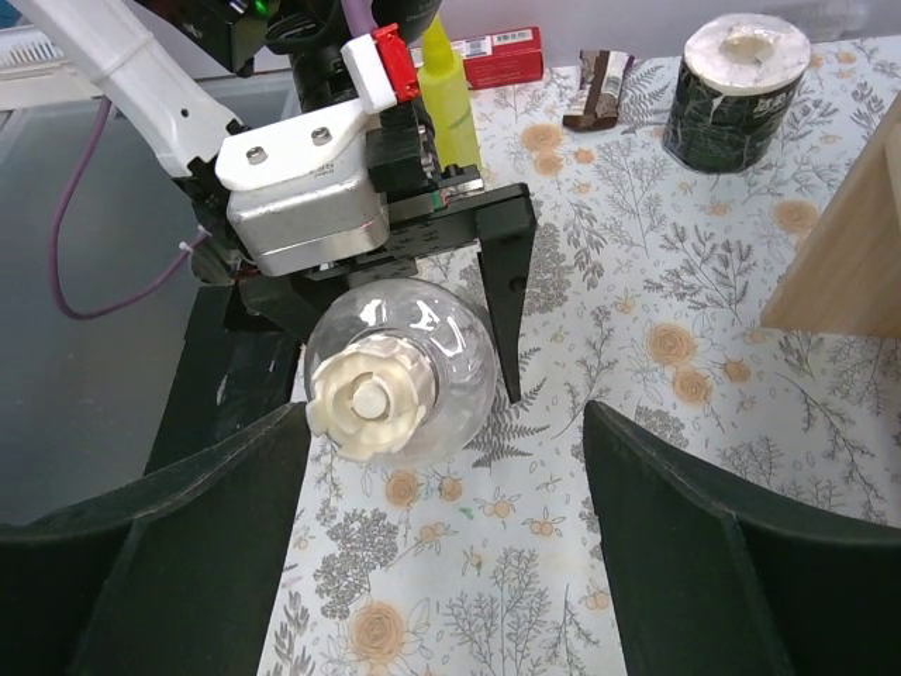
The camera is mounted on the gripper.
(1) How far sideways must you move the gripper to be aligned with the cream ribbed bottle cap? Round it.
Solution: left by 2 cm
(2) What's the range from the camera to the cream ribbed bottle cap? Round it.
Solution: approximately 15 cm
